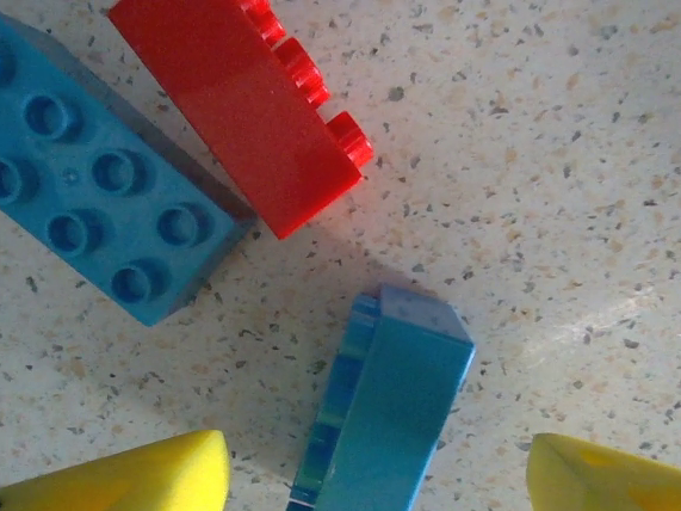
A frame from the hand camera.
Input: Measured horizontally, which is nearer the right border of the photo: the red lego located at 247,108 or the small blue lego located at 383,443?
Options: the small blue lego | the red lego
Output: the small blue lego
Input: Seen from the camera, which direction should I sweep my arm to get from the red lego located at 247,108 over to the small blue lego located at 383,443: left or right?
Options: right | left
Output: right
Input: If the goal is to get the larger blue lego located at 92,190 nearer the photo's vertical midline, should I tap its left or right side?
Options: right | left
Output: left
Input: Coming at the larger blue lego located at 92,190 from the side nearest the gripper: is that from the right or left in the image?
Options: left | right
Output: right
